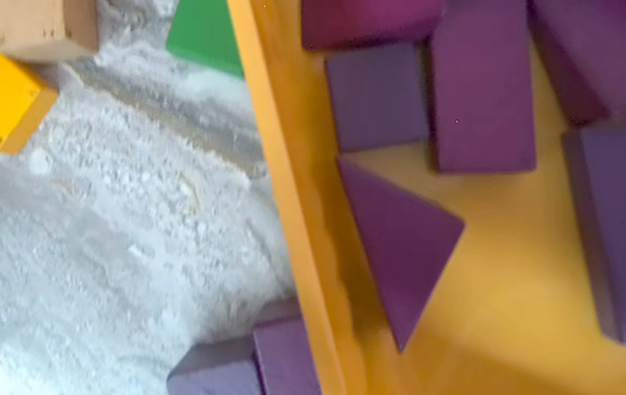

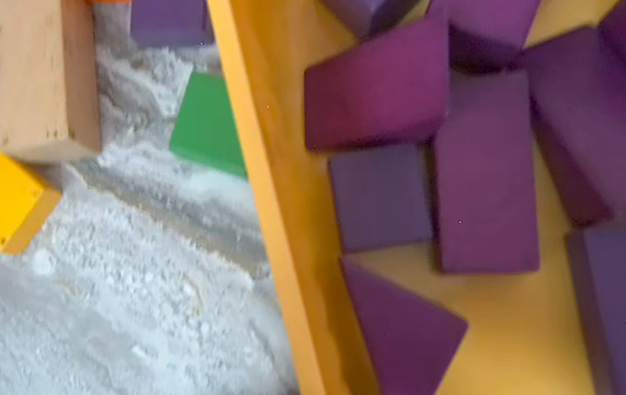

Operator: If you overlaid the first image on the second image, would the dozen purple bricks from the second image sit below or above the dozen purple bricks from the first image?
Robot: below
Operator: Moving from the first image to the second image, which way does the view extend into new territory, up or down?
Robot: up
